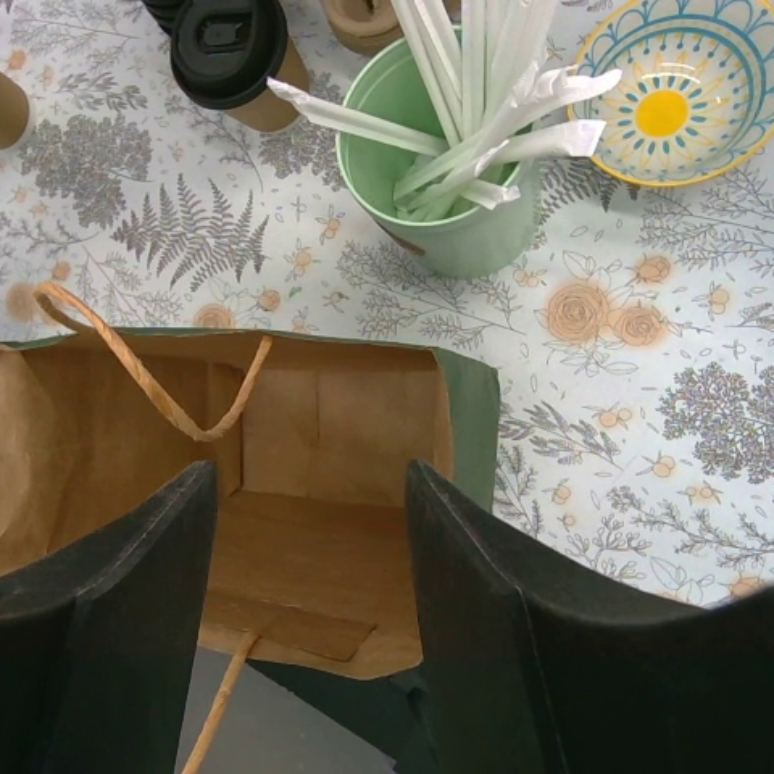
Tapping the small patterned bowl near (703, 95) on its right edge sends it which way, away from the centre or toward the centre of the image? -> toward the centre
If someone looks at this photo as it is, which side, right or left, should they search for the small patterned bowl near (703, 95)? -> right
